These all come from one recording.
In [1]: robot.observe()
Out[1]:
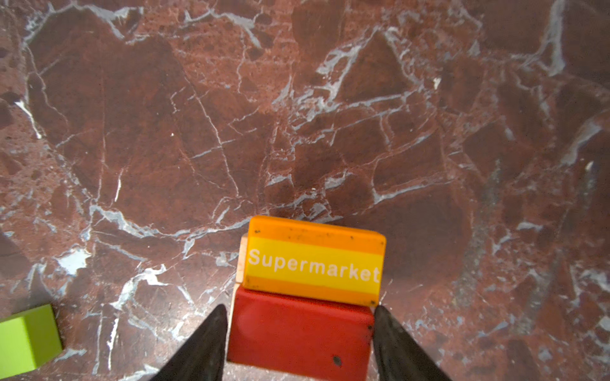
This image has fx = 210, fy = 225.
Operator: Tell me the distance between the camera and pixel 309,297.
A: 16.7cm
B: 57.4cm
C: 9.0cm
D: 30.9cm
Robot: C
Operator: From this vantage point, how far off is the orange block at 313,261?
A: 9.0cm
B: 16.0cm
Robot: A
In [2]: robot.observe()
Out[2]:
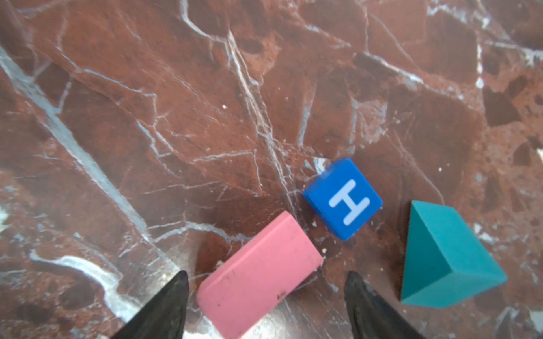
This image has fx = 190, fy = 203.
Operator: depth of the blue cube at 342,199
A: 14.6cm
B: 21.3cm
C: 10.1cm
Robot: C
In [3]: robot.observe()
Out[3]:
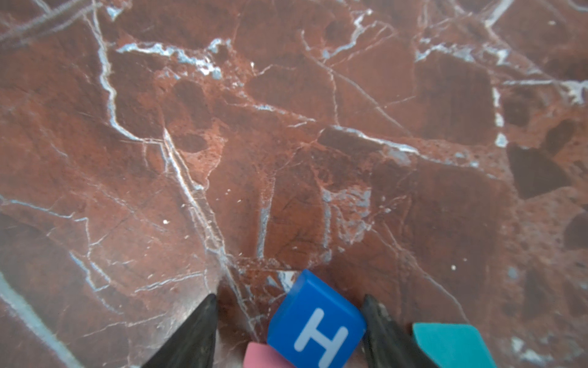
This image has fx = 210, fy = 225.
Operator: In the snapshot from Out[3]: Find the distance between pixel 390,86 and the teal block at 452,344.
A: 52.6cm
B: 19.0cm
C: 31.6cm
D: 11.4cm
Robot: D
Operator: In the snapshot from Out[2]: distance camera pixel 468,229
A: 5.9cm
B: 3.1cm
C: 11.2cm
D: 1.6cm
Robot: C
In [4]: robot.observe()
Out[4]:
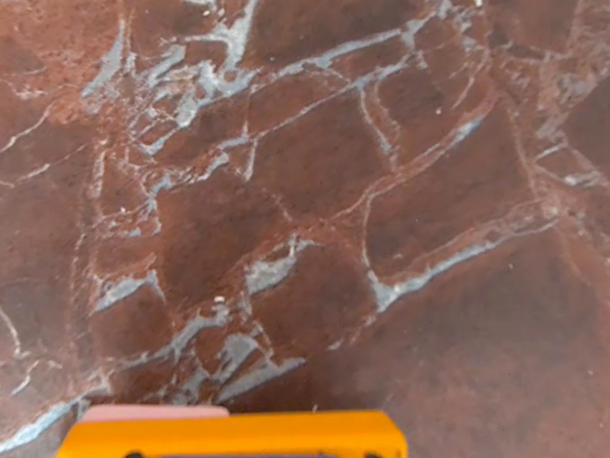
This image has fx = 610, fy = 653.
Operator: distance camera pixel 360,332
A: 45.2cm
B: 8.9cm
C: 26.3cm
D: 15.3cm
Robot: D
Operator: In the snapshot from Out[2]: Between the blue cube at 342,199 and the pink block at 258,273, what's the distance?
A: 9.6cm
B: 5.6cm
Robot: B
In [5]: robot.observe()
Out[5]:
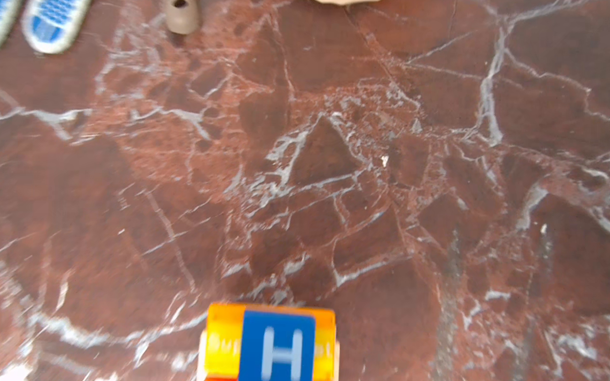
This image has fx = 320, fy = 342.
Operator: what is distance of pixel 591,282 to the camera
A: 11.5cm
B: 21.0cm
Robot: B
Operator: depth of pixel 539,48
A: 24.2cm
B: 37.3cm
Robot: A
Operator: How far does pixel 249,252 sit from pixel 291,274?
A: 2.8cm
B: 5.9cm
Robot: A
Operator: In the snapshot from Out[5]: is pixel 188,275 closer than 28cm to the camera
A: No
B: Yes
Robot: B
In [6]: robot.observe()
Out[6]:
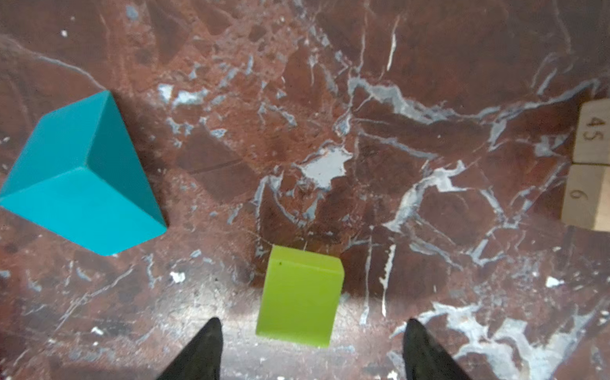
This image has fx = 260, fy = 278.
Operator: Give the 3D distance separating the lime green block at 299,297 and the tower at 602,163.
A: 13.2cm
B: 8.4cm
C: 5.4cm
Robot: A
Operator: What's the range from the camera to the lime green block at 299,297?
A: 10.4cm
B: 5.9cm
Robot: A
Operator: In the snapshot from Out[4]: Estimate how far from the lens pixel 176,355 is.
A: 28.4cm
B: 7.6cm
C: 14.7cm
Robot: C
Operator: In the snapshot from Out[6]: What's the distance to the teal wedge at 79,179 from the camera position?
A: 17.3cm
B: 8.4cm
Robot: B
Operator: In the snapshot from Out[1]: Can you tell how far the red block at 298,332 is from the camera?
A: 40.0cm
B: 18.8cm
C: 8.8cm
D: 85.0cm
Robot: C
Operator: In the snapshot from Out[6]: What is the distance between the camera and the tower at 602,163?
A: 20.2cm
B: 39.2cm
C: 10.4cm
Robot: C
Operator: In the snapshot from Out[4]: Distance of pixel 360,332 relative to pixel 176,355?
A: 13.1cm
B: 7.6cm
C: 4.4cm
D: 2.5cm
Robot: C
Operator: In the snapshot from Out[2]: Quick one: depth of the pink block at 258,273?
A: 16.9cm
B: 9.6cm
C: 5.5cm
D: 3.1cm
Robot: B
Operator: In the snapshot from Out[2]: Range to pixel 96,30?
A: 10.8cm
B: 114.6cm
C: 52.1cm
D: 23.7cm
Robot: A
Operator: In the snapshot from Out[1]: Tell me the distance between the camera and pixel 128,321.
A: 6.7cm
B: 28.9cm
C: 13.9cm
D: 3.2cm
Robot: C
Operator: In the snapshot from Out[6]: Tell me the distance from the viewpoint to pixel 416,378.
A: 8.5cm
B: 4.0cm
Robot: A
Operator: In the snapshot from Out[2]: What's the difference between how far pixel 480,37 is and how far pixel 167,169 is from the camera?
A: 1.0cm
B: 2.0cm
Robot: B
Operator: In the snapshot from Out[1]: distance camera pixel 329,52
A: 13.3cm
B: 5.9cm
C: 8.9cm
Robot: A
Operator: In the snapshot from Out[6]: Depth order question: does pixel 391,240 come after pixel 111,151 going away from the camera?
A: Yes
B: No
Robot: A
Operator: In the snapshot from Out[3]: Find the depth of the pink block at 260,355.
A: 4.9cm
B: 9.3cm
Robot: B
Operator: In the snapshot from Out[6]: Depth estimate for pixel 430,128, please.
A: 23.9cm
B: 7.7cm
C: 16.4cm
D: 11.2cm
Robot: D
